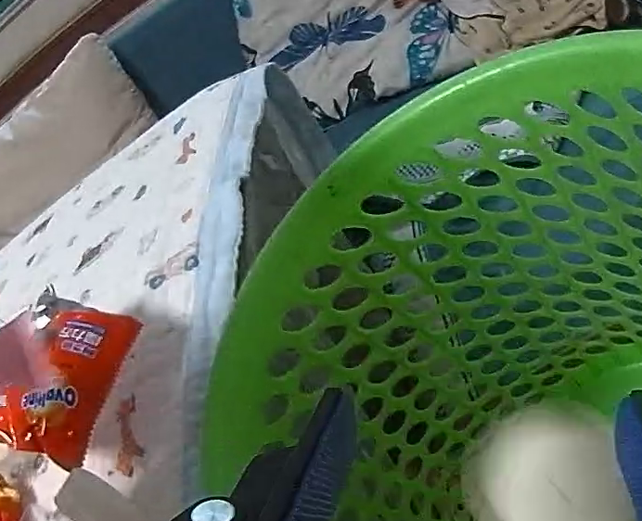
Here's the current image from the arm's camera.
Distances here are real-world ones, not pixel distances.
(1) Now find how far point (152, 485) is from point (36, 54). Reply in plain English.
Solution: Roughly 1595 mm in a straight line.
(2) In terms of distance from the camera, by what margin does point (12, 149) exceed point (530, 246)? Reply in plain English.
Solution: Roughly 886 mm.
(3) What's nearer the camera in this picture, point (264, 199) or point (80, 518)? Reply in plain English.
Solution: Point (80, 518).
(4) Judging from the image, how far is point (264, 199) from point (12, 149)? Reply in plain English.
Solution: Estimated: 1084 mm.
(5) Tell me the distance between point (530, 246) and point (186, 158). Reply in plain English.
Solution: Somewhere around 329 mm.
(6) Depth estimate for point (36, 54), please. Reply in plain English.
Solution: 1465 mm, roughly.
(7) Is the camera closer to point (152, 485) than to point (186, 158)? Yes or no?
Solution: yes
